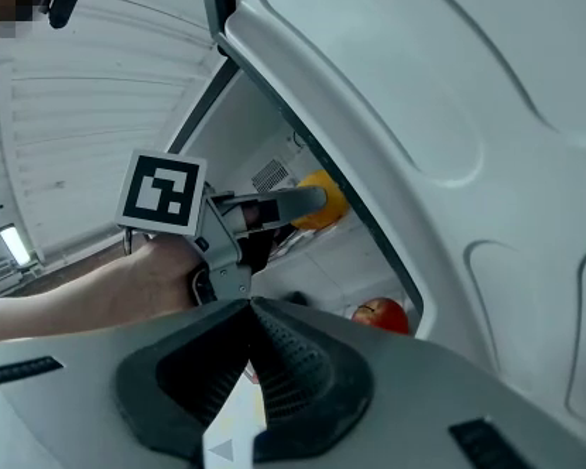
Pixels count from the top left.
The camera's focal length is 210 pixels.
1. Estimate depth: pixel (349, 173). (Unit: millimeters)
The z-distance from the camera to pixel (349, 173) is 112 mm.
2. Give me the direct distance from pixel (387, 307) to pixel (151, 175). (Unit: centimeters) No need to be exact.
Pixel (151, 175) lies at a distance from pixel (387, 307) of about 32 cm.
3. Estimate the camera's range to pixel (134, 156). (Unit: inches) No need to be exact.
From the viewpoint of this photo, pixel (134, 156) is 5 in away.
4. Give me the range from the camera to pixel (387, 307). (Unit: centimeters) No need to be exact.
From the lens, pixel (387, 307) is about 29 cm away.
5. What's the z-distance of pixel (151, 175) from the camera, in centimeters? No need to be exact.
Looking through the camera, pixel (151, 175) is about 14 cm away.
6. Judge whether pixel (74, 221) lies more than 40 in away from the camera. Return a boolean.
True
